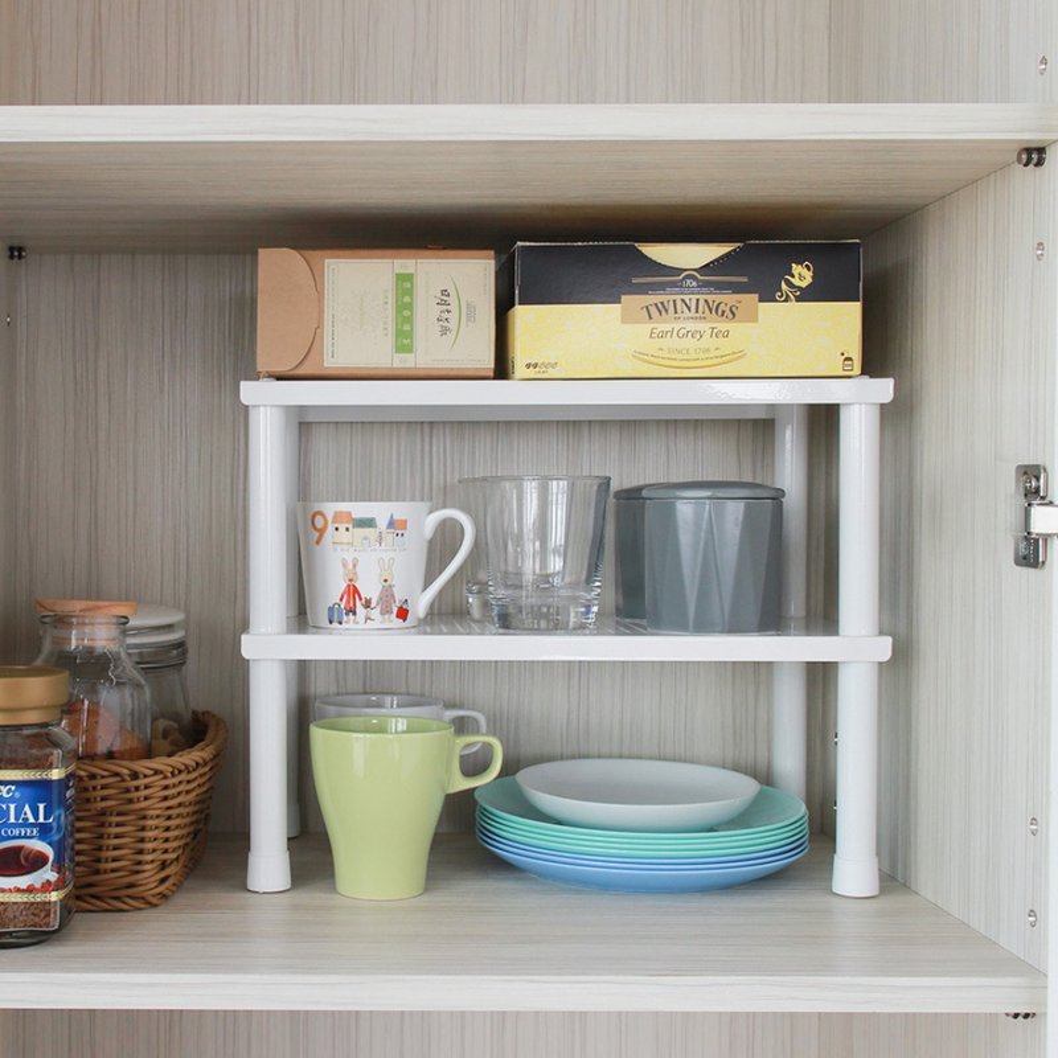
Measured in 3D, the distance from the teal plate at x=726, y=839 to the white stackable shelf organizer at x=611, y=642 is 135mm.
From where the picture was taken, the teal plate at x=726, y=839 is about 1181mm away.
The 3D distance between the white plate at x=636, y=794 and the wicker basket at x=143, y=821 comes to 325mm.
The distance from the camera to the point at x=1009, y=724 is 1082mm.
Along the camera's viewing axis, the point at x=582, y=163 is 1095mm out.
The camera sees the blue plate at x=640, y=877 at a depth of 1175mm.
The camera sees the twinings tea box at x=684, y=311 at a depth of 1175mm.
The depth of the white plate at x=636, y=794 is 1304mm.
